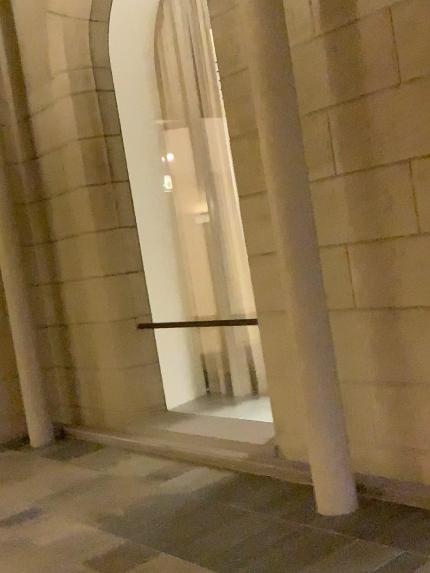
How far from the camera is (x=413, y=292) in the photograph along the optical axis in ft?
13.0

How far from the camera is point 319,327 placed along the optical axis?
372 cm

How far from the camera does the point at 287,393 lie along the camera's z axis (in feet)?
15.6

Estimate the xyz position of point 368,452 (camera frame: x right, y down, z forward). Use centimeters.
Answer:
(89, 96, 432)

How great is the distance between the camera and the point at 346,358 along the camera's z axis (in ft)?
14.4

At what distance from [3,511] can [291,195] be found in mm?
2714

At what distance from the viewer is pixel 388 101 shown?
153 inches

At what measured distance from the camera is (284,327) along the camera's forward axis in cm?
463

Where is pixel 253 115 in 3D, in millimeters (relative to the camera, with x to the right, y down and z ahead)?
(233, -1041, 4505)

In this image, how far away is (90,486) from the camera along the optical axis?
489cm

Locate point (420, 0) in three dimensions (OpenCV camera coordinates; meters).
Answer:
(1.01, -1.41, 3.67)

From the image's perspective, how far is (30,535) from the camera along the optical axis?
13.7 ft

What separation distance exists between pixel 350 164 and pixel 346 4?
2.79 feet

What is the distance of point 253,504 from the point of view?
4.14 m
